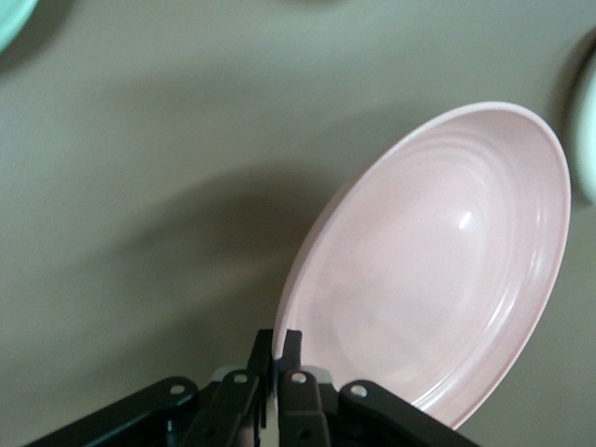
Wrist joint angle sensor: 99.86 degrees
Which lies at the greater depth: the spot at (550, 100) or the pale pink plate at (437, 271)? Return JSON.
Answer:
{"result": "spot at (550, 100)"}
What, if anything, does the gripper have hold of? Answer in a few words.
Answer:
The rim of a pale pink dish
how far between the spot at (153, 80) and the pale pink plate at (437, 271)
Give it in millimetres. Return JSON.
Answer:
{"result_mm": 195}
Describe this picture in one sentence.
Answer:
A black robot gripper holds a pale pink dish by its rim above a plain greyish surface, with parts of two pale blue-green objects at the edges of the view.
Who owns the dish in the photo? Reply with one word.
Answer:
Unknown
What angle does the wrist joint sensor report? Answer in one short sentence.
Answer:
The wrist joint sensor reports 99.86 degrees.
Distance of the spot at (371, 421) from the lens, in millimetres? Return JSON.
Answer:
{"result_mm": 100}
Identify whichever of the spot at (361, 157) and the spot at (153, 80) lies farther from the camera. Return JSON.
Answer:
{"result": "spot at (361, 157)"}
